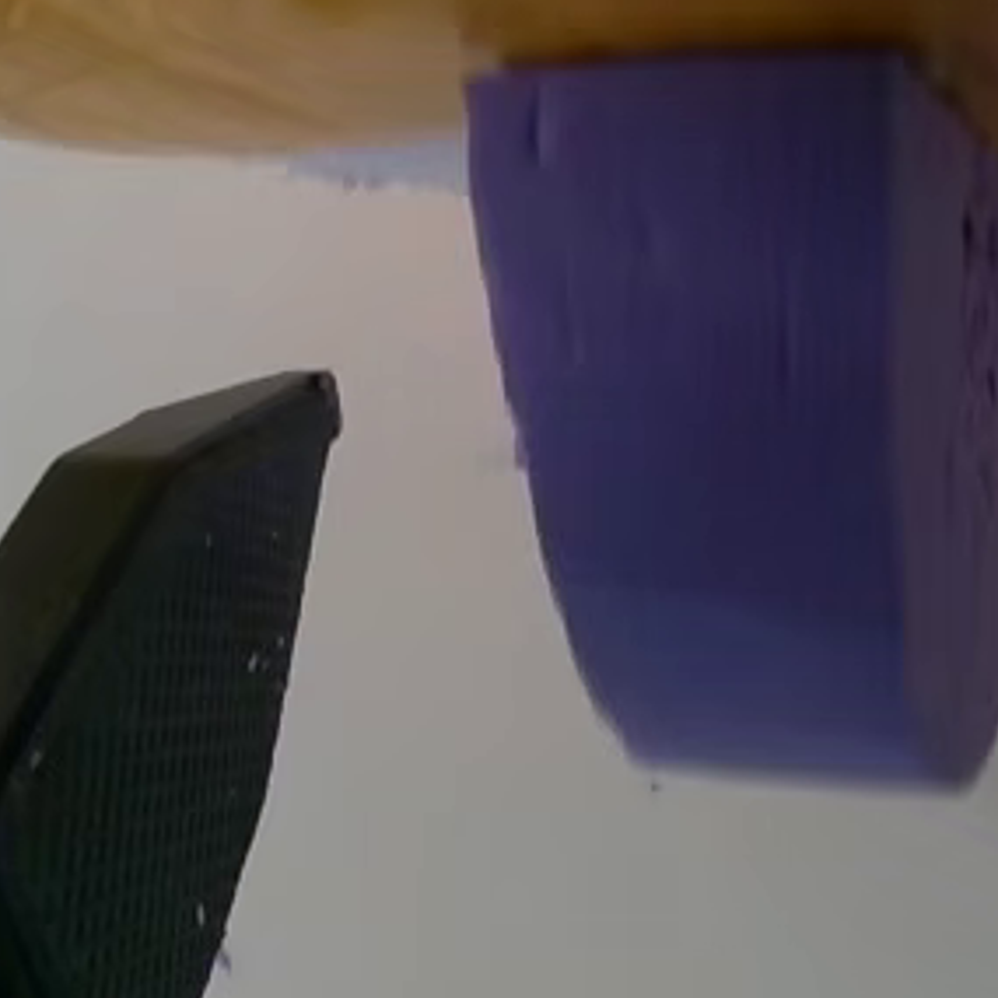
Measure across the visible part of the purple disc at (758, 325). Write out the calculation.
Real size ≈ 4.1 cm
Edge pixels: (758, 50), (758, 775)
Size in pixels = 775 − 50 = 725 px
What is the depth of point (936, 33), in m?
0.074
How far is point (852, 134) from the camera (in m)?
0.068
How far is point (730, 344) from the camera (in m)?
0.071
